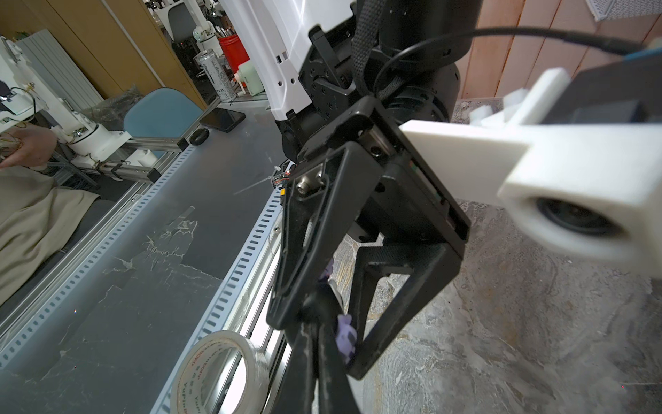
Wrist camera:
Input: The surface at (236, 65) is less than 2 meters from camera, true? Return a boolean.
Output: true
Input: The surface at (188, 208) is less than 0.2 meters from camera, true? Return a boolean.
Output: false
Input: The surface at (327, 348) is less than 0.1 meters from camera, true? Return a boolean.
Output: true
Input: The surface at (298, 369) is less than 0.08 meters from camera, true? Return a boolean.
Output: true
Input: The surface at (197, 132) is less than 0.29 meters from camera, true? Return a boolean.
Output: false
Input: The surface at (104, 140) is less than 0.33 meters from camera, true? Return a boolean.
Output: false
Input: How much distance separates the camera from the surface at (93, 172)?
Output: about 0.714 meters
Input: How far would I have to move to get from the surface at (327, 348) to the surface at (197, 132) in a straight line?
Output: about 0.743 meters
